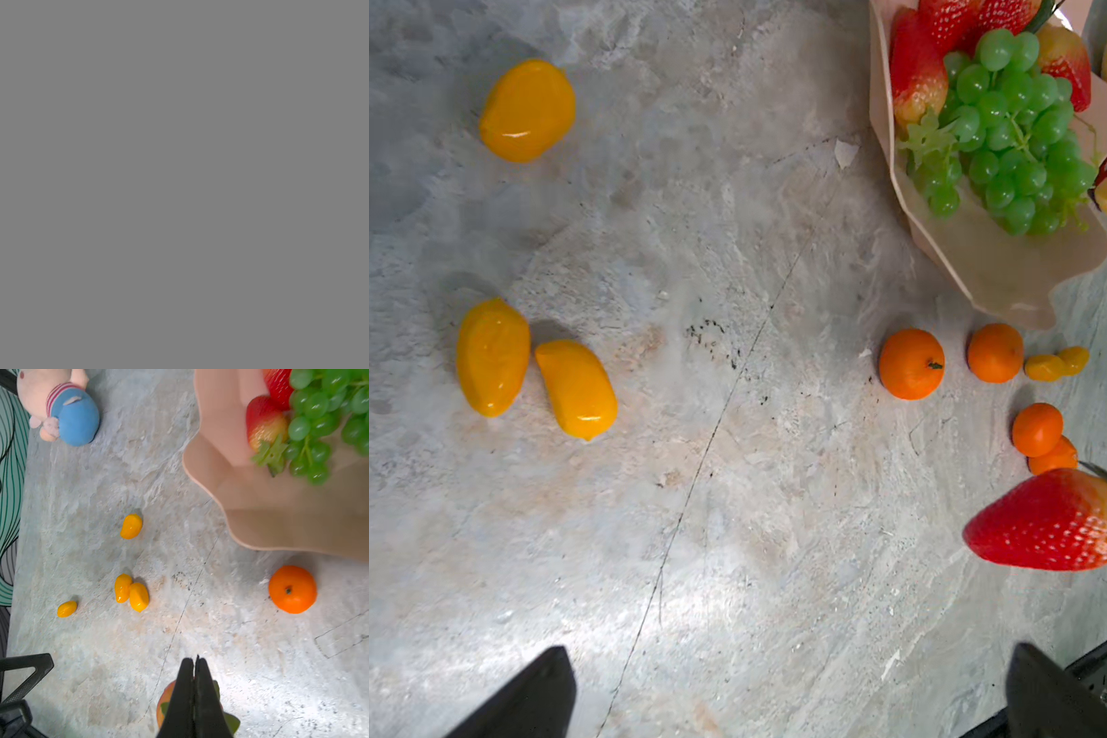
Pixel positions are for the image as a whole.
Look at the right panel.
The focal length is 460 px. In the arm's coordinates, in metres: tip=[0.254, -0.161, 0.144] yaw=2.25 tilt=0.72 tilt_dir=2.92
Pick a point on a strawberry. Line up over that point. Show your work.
Strawberry: pixel (1053, 521)
Going straight down, the gripper lands at: (613, 516)
Error right in the picture: about 0.127 m
Error up in the picture: about 0.007 m
Picture right, in the arm's axes = (cos(yaw), sin(yaw)) = (cos(2.25), sin(2.25)) = (-0.628, 0.778)
Picture up, in the arm's axes = (-sin(yaw), cos(yaw)) = (-0.778, -0.628)
Move = error right * picture right + error up * picture up = 0.127 * (-0.628, 0.778) + 0.007 * (-0.778, -0.628) = (-0.085, 0.094) m
New position = tip + move = (0.254, -0.161) + (-0.085, 0.094) = (0.169, -0.067) m
Length of the move = sqrt((-0.085)^2 + 0.094^2) = 0.127 m
Lined up before the move (within 0.02 m)? 0.127 >= 0.02, so no
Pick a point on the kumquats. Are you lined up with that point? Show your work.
Kumquats: pixel (1038, 430)
Going straight down, the gripper lands at: (613, 516)
Error right in the picture: about 0.328 m
Error up in the picture: about 0.021 m
Picture right, in the arm's axes = (cos(yaw), sin(yaw)) = (cos(2.25), sin(2.25)) = (-0.628, 0.778)
Picture up, in the arm's axes = (-sin(yaw), cos(yaw)) = (-0.778, -0.628)
Move = error right * picture right + error up * picture up = 0.328 * (-0.628, 0.778) + 0.021 * (-0.778, -0.628) = (-0.222, 0.242) m
New position = tip + move = (0.254, -0.161) + (-0.222, 0.242) = (0.032, 0.081) m
Length of the move = sqrt((-0.222)^2 + 0.242^2) = 0.328 m
Lined up (within 0.02 m)? 0.328 >= 0.02, so no
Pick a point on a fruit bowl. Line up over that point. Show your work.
Fruit bowl: pixel (1010, 276)
Going straight down, the gripper lands at: (613, 516)
Error right in the picture: about 0.260 m
Error up in the picture: about 0.126 m
Picture right, in the arm's axes = (cos(yaw), sin(yaw)) = (cos(2.25), sin(2.25)) = (-0.628, 0.778)
Picture up, in the arm's axes = (-sin(yaw), cos(yaw)) = (-0.778, -0.628)
Move = error right * picture right + error up * picture up = 0.260 * (-0.628, 0.778) + 0.126 * (-0.778, -0.628) = (-0.261, 0.123) m
New position = tip + move = (0.254, -0.161) + (-0.261, 0.123) = (-0.007, -0.038) m
Length of the move = sqrt((-0.261)^2 + 0.123^2) = 0.289 m
Lined up before the move (within 0.02 m)? 0.289 >= 0.02, so no
